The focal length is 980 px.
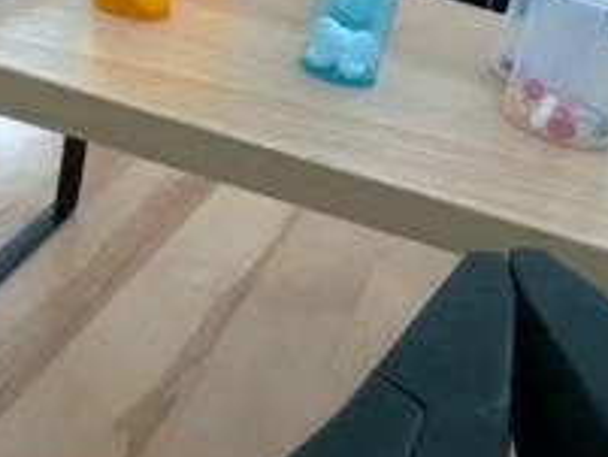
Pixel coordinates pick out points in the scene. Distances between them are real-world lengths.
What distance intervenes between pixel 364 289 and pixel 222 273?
6.8 cm

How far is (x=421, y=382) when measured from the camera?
0.074 m

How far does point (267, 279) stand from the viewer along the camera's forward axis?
1.489ft

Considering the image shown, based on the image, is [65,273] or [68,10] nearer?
[68,10]

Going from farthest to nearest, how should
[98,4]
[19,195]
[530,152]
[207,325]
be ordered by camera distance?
[19,195]
[207,325]
[98,4]
[530,152]

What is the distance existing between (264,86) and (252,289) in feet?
0.672

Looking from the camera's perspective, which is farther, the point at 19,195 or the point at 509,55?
the point at 19,195

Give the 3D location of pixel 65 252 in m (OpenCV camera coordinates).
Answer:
(-0.102, 0.009, 0.438)

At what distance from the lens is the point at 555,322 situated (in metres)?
0.084

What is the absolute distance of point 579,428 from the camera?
0.244 feet

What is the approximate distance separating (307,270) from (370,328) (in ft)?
0.161

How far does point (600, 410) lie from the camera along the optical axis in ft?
0.228

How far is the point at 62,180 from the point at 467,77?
0.239 metres

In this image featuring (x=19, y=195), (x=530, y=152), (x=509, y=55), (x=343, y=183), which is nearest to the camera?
(x=343, y=183)

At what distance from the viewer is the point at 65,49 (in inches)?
9.50

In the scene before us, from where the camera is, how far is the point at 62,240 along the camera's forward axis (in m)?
0.446

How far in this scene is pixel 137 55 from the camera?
249mm

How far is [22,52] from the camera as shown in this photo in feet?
0.764

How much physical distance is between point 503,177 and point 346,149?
0.129ft

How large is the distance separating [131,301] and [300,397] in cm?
8.4

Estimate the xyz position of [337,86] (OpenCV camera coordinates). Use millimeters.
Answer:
(9, -39, 264)

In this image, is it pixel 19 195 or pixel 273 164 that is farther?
pixel 19 195

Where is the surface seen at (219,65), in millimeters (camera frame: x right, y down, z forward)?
(-22, -43, 258)
